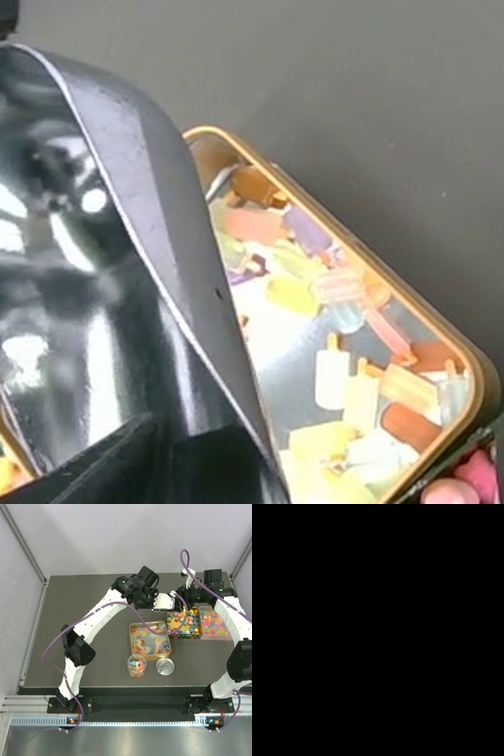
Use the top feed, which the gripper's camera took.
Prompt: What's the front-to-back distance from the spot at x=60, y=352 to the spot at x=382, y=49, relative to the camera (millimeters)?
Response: Roughly 217 mm

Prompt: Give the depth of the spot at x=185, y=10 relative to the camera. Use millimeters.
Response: Roughly 444 mm

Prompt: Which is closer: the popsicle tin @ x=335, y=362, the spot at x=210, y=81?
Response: The popsicle tin @ x=335, y=362

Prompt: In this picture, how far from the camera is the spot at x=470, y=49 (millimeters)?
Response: Roughly 361 mm

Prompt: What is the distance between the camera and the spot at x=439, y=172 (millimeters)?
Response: Roughly 355 mm

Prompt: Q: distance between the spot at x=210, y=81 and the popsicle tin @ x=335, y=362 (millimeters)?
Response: Roughly 172 mm

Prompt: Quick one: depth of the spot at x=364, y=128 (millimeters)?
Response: Roughly 378 mm

